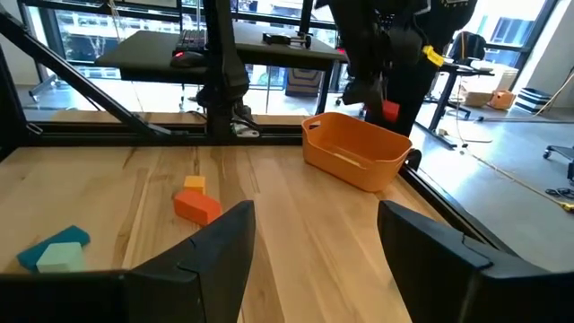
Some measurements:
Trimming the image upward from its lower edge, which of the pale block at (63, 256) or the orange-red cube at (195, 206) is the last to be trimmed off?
The orange-red cube.

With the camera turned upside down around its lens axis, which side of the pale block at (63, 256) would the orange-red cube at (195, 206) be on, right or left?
Left.

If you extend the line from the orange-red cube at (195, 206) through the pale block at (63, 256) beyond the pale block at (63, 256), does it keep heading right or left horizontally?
Left.

